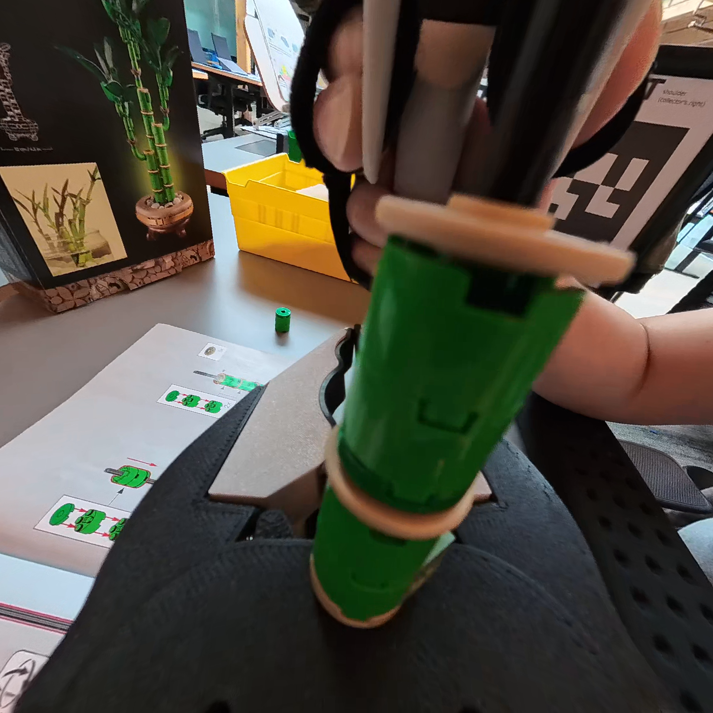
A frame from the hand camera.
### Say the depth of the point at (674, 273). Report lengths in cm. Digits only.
351.3

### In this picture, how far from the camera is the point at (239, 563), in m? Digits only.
0.050

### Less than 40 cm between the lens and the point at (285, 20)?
No.

